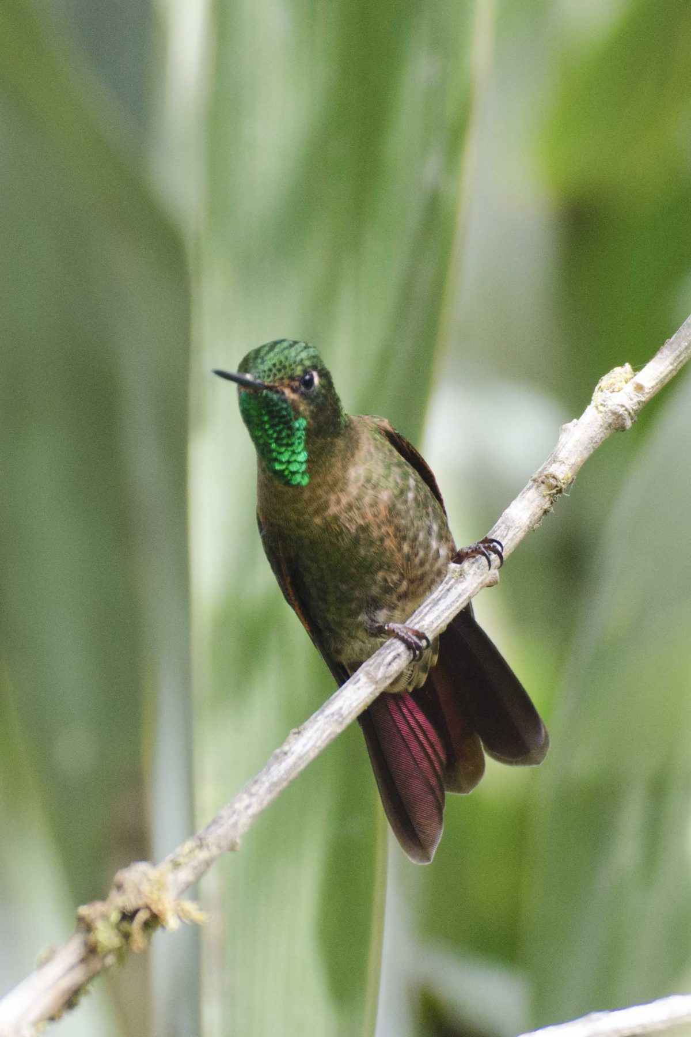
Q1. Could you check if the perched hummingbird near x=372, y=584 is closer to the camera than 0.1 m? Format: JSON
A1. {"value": false}

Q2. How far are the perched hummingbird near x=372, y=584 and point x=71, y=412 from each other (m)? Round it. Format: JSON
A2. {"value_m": 0.06}

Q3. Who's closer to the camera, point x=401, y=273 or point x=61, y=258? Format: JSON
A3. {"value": "point x=401, y=273"}

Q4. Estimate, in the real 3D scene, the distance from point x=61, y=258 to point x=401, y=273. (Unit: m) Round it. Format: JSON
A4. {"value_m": 0.10}

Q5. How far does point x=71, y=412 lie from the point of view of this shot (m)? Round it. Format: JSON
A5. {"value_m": 0.26}

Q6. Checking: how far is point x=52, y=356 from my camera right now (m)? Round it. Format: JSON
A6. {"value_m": 0.26}

